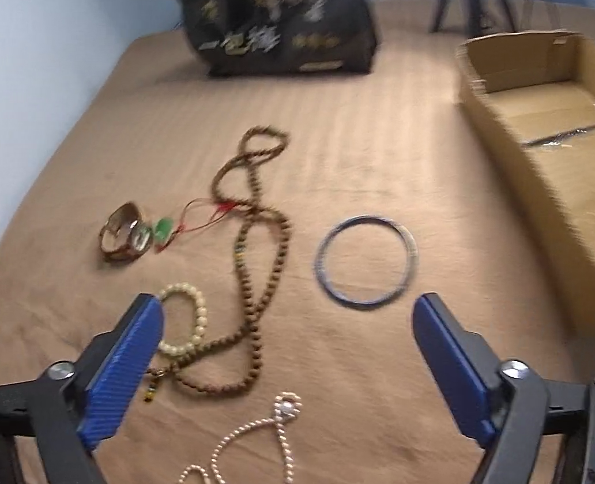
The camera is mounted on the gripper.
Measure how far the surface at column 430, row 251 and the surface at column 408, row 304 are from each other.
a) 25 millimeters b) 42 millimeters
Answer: b) 42 millimeters
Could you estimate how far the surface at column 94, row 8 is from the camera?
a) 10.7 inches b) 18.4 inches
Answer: b) 18.4 inches
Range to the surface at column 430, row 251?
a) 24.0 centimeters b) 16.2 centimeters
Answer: a) 24.0 centimeters
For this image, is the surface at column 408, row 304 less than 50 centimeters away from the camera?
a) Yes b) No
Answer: a) Yes
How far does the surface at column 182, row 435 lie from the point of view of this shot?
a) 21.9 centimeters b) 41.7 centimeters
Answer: a) 21.9 centimeters
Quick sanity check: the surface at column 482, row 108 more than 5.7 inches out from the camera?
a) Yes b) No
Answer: a) Yes
